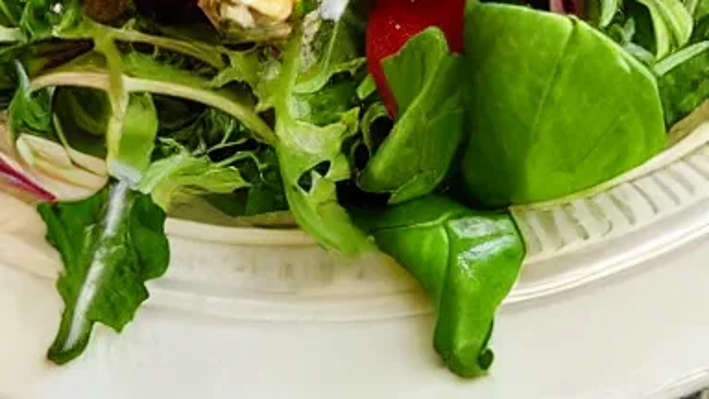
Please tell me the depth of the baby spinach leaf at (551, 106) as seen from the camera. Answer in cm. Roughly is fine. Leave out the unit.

46

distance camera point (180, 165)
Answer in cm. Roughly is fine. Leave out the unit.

49

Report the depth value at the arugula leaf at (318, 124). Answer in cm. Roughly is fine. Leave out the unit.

49

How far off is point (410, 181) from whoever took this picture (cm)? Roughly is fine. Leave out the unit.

47

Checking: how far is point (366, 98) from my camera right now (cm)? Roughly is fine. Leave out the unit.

50

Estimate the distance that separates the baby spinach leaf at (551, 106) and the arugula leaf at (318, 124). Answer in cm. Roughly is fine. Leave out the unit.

6

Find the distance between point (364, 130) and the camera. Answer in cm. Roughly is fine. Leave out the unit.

49

